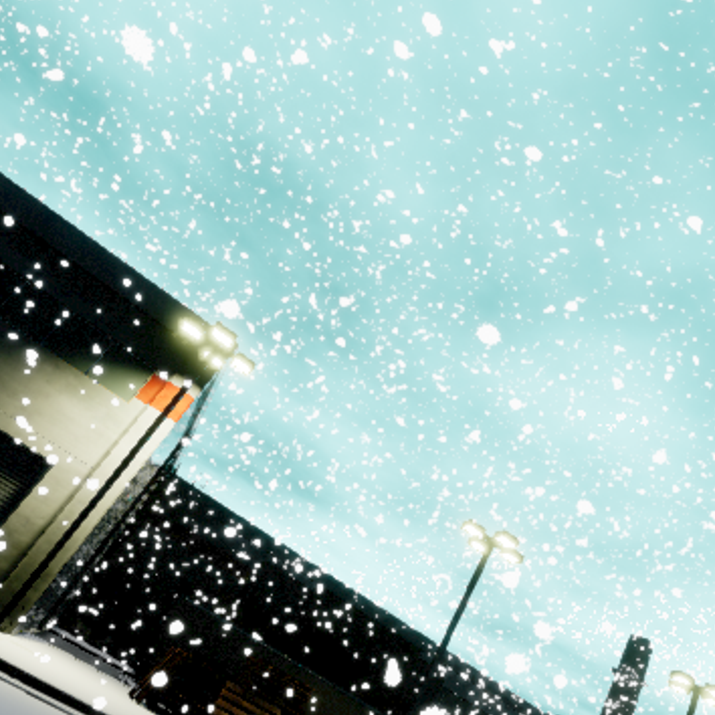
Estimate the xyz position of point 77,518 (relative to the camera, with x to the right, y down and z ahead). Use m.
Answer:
(-7.38, 4.45, 17.57)

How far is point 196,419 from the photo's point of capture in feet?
91.9

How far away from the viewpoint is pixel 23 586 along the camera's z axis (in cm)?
1655

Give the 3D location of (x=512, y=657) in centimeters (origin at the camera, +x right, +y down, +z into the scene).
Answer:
(115, 223, 439)

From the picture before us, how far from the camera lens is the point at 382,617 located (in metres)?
42.8

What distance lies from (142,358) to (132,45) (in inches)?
778

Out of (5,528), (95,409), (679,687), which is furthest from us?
(679,687)

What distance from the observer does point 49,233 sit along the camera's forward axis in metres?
22.0

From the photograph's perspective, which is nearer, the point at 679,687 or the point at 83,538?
the point at 83,538

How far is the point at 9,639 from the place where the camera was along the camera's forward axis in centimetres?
1622

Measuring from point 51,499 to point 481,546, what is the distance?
13873 mm

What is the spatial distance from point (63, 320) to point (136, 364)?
243cm

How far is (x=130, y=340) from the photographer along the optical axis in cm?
2184

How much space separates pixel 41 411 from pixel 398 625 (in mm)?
31124

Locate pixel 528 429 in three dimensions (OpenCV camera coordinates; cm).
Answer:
(201, 88, 731)

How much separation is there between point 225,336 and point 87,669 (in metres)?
11.3

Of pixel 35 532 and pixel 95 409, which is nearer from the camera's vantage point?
pixel 35 532

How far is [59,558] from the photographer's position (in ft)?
60.8

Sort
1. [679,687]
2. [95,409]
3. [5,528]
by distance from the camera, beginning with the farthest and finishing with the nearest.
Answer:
[679,687]
[95,409]
[5,528]

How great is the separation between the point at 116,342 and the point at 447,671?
34.4 m

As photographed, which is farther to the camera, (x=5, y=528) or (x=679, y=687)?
(x=679, y=687)

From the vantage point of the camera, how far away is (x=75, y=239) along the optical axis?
22202mm

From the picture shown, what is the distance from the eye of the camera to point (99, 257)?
876 inches
